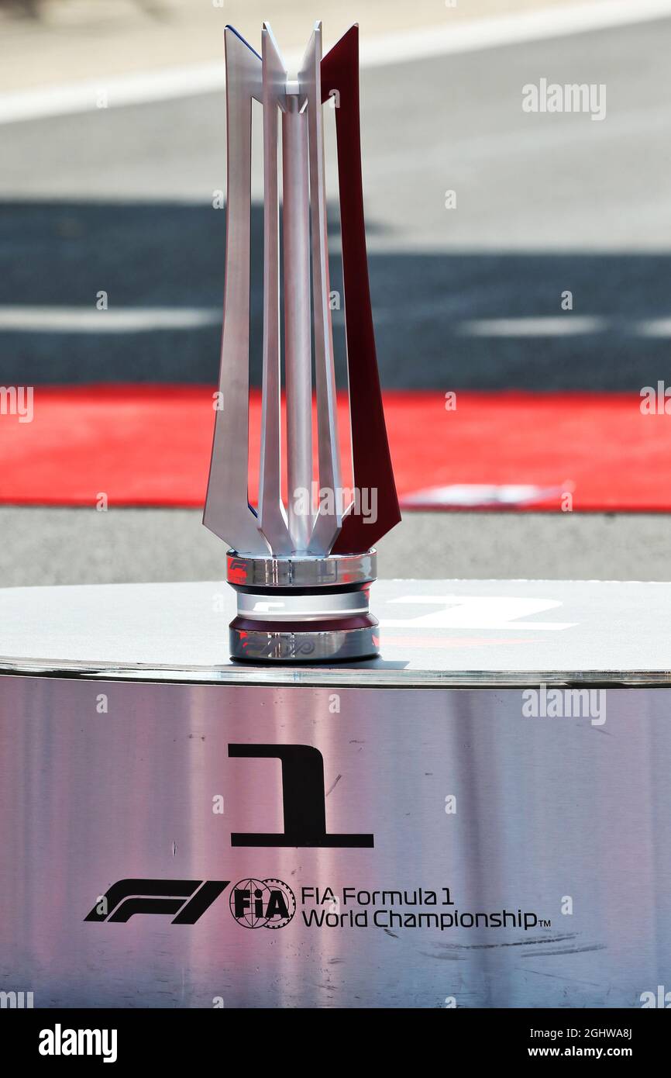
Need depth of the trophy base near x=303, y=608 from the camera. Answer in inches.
57.4 in or so.
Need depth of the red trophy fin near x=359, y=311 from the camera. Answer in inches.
59.3 in or so.
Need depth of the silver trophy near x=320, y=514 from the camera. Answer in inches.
59.1 in or so.
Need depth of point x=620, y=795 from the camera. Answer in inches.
53.1 in or so.
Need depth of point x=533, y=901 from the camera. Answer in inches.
53.4 in or so.
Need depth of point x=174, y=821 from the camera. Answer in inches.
54.5 in or so.
